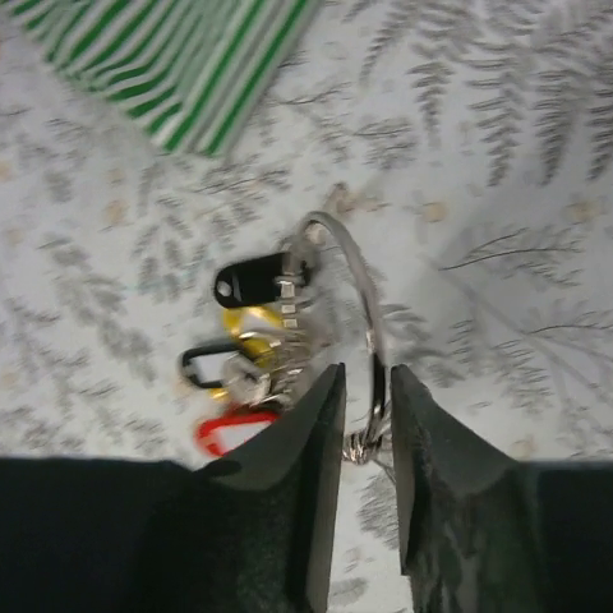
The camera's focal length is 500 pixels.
Q1. Approach-axis distance from fingertips to the green striped cloth seen at (185, 67), please. Report lengths in cm. No need to be exact.
A1. 14 centimetres

Q2. From the wrist camera view, is the green striped cloth seen at (185, 67) on the gripper's left side? True or false?
A2. true

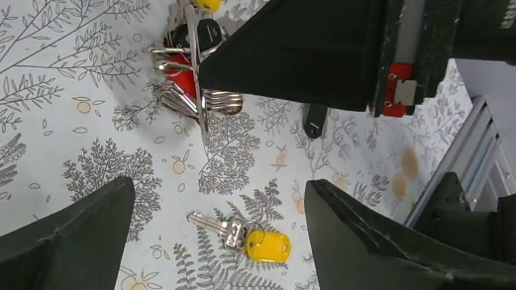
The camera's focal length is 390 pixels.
Q3. Approach-axis distance from fingertips to the yellow key seen at (265, 245), please. Report lengths in cm. No need to be exact.
A3. 4 centimetres

Q4. From the wrist camera view, is the yellow key seen at (265, 245) on the gripper's left side? True or false?
A4. false

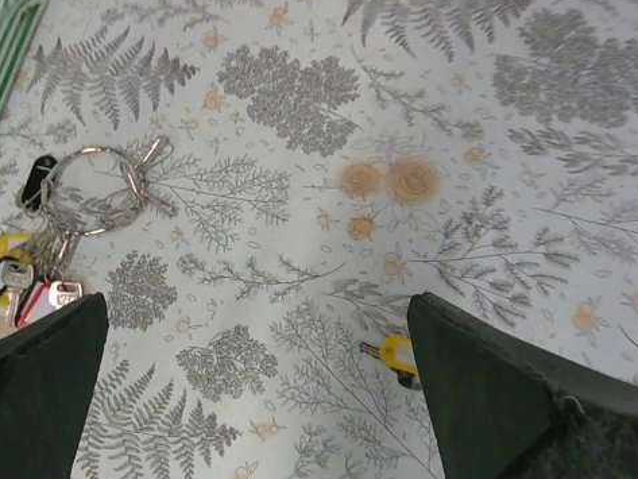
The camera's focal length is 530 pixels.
Q5. Approach-axis distance from fingertips to the yellow tag seen at (395, 351), please. Report lengths in cm. No need to be exact.
A5. 10 centimetres

Q6. From the wrist camera view, is the yellow tag seen at (395, 351) on the gripper's left side? True or false?
A6. false

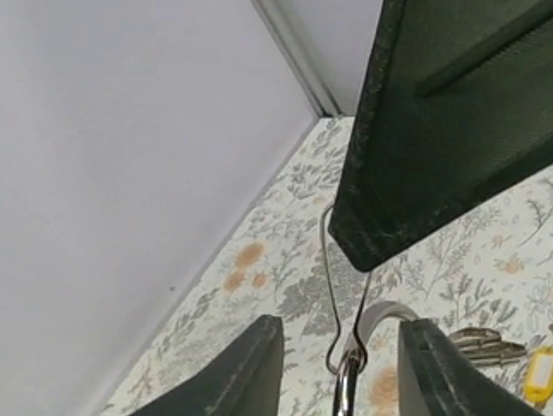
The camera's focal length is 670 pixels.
Q7. Approach-axis distance from fingertips to the yellow-tagged key seen at (541, 379), please. Report lengths in cm. No need to be exact.
A7. 17 centimetres

Q8. From the wrist camera view, is the yellow-tagged key seen at (541, 379) on the gripper's left side? True or false?
A8. false

